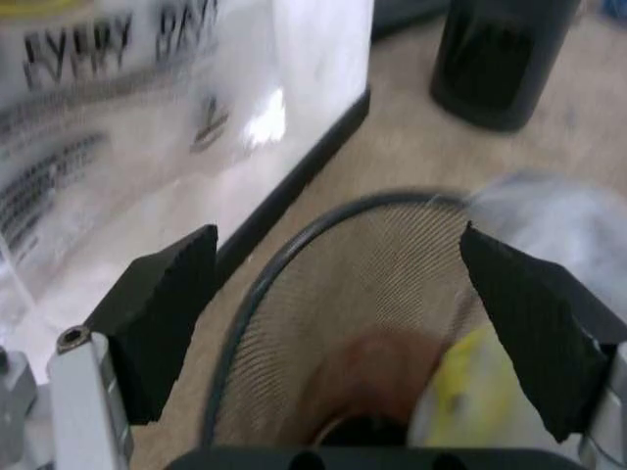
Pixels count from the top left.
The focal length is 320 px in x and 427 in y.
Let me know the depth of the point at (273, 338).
8 in
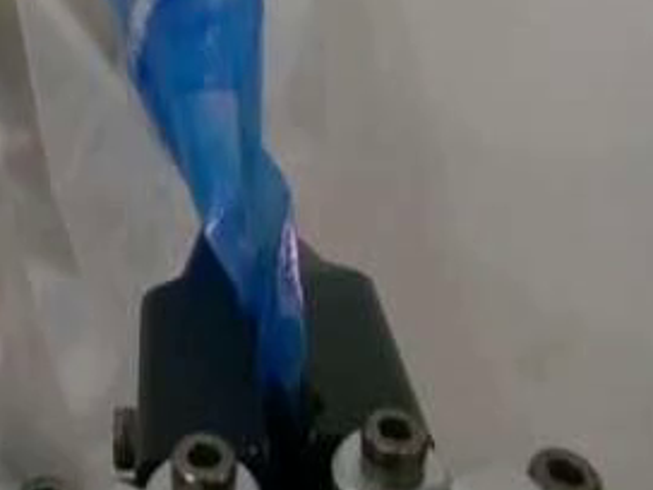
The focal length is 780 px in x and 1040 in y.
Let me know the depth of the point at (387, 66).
17 in
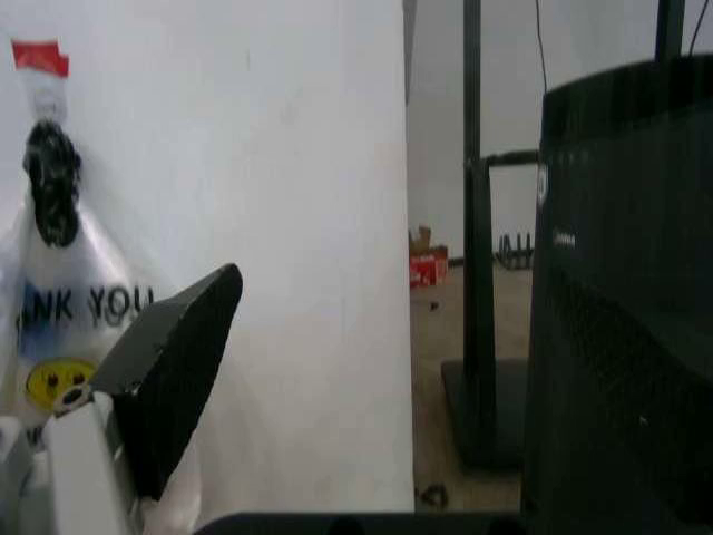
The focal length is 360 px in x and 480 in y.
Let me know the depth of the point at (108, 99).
19 in
